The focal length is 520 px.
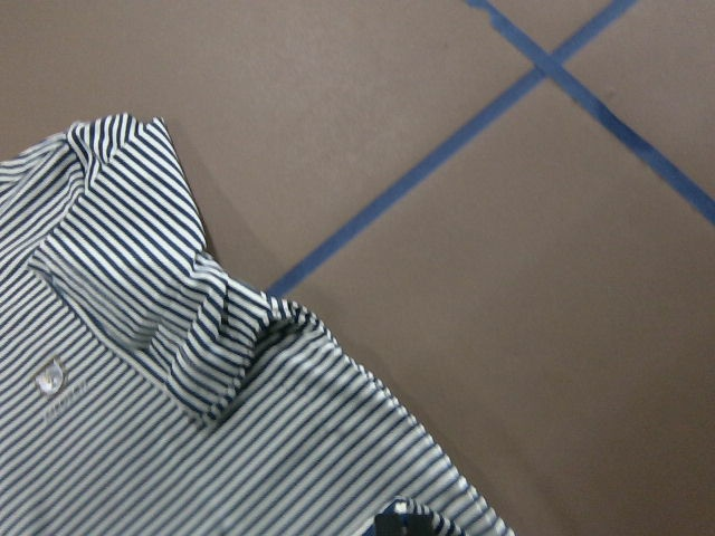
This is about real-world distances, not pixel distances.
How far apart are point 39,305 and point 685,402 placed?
0.369 m

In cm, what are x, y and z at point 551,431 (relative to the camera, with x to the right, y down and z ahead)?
(9.6, 8.3, 25.9)

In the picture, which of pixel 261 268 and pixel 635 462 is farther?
pixel 261 268

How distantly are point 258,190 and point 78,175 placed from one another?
12.2cm

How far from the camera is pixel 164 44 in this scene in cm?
36.1

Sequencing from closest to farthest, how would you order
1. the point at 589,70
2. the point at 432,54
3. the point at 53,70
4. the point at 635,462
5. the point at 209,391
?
the point at 635,462 → the point at 209,391 → the point at 589,70 → the point at 432,54 → the point at 53,70

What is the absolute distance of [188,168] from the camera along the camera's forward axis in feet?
1.090

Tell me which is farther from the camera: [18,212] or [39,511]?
[18,212]

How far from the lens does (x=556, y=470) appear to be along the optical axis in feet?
0.833

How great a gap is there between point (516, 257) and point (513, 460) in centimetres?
10.5

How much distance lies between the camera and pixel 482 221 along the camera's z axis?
290 millimetres

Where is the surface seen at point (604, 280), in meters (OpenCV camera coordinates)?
(0.129, 0.008, 0.271)

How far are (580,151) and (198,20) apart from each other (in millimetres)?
269

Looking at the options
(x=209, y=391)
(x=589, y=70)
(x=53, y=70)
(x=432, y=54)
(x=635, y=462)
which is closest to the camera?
(x=635, y=462)

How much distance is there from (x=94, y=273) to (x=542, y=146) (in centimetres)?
27.1

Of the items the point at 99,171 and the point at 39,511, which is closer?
the point at 39,511

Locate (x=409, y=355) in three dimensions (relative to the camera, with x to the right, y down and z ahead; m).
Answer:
(0.027, 0.048, 0.279)

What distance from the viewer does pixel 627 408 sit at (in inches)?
10.04

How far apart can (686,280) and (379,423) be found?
0.568ft

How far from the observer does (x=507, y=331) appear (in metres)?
0.273

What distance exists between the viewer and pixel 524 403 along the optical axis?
264mm

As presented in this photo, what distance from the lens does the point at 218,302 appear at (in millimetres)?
281

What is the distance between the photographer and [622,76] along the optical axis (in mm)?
298
